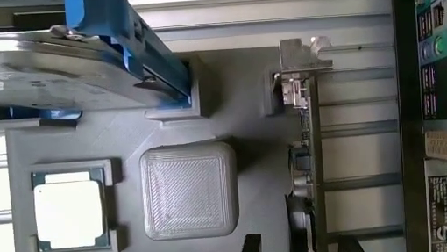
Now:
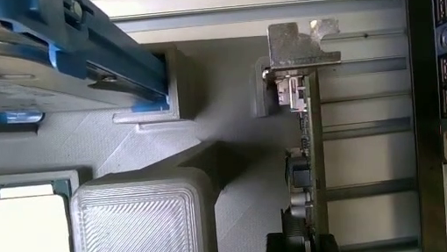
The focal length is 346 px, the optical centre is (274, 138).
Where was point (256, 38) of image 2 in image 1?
[265, 48]
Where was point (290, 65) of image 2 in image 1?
[295, 69]
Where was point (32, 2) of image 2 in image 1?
[125, 24]
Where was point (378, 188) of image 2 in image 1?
[368, 181]
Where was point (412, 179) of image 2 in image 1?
[398, 174]
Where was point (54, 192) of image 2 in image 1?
[91, 179]
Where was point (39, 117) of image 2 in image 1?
[78, 114]
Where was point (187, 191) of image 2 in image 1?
[221, 154]
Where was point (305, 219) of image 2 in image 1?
[306, 196]
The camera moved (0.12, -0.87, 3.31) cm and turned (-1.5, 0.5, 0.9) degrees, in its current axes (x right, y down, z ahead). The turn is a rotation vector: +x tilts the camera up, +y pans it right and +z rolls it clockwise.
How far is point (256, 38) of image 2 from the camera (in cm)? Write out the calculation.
In image 1: (265, 48)
Lens distortion: small
Without the rotation = (265, 48) rotated by (1.5, -0.5, -0.9) degrees = (260, 38)
Disparity in x = 260 - 256 = 4 px, too small to triangulate
Depth: about 21.1 cm
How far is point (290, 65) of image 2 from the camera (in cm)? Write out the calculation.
In image 1: (295, 69)
Lens distortion: small
Without the rotation = (295, 69) rotated by (1.5, -0.5, -0.9) degrees = (291, 59)
Disparity in y = 59 - 65 = -6 px, too small to triangulate
Depth: about 9.4 cm
